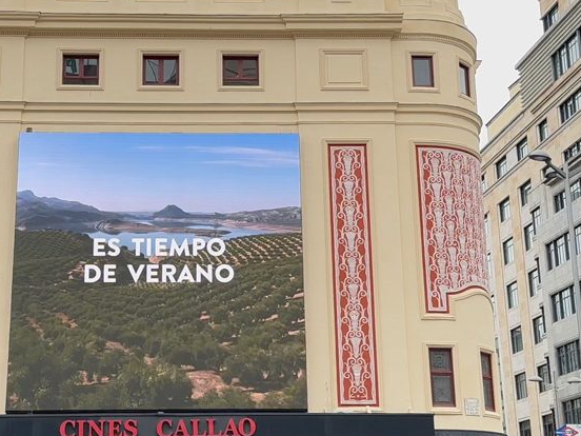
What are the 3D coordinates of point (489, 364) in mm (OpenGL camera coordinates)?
(6674, -4932, -35172)

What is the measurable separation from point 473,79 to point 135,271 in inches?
567

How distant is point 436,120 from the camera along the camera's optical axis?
36116 mm

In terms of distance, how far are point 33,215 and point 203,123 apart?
21.9 feet

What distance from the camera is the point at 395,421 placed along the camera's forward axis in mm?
30942

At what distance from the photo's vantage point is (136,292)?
33.0m

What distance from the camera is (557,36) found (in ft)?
233

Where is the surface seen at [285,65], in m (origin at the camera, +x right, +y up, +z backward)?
(-0.17, 5.35, -36.09)

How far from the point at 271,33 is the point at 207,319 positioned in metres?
10.5

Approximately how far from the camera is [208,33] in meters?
36.0

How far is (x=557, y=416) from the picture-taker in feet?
225

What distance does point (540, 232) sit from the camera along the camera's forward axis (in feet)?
240

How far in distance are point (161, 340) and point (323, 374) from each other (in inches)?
209

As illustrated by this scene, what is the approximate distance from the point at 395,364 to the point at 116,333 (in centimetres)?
903

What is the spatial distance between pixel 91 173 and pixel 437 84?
41.0 feet

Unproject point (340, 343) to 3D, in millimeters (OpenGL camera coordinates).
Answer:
(1604, -4073, -33508)

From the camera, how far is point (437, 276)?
34.5 metres

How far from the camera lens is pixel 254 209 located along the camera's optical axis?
34352 mm
